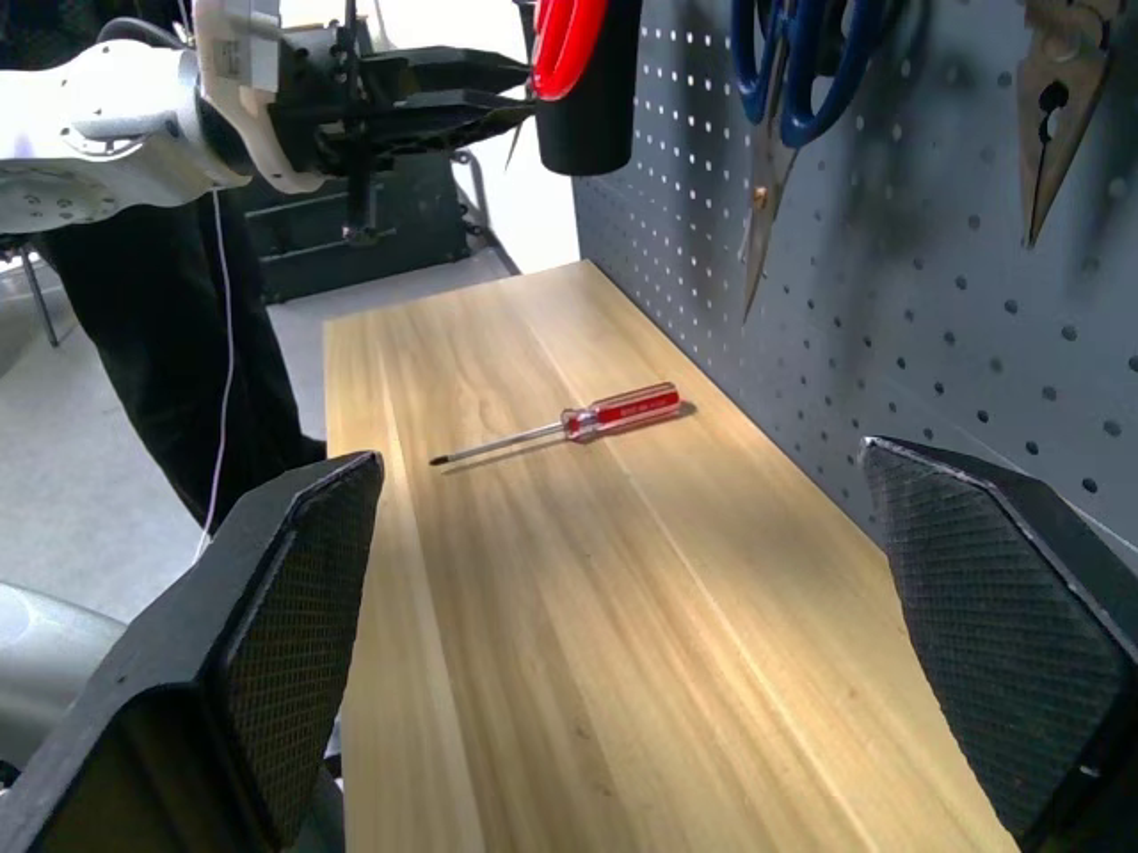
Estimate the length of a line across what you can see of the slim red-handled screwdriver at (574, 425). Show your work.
Actual size ~ 17.2 cm
Opposite edges: (433, 465), (678, 396)
Size in pixels = sqrt((678 - 433)**2 + (465 - 396)**2) = 255 px
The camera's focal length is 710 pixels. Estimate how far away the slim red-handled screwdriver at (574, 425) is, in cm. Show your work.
Distance = focal length * actual size / size in pixels = 710 * 17.2 / 255 = 47.9 cm
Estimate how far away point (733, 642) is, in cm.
32.1
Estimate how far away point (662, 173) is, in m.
0.503
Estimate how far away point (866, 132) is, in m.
0.286
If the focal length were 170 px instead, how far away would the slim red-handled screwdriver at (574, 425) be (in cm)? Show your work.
Distance = focal length * actual size / size in pixels = 170 * 17.2 / 255 = 11.5 cm
